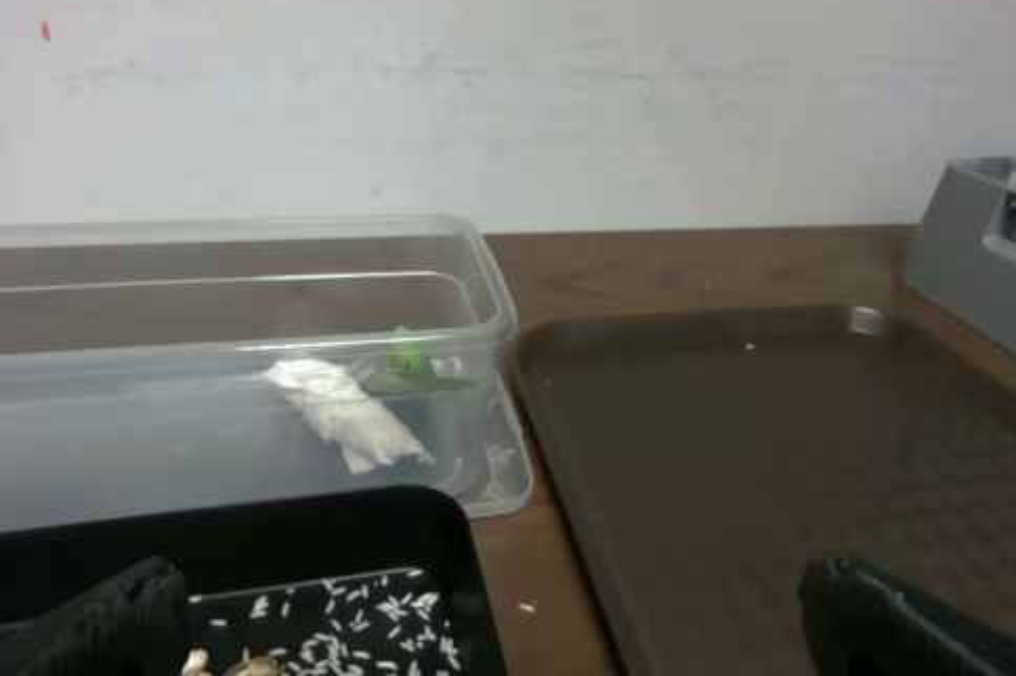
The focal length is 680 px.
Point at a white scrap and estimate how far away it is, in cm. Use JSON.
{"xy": [349, 418], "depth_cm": 29.4}
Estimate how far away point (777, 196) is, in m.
0.652
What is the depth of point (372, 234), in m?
0.374
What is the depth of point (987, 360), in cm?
47.2
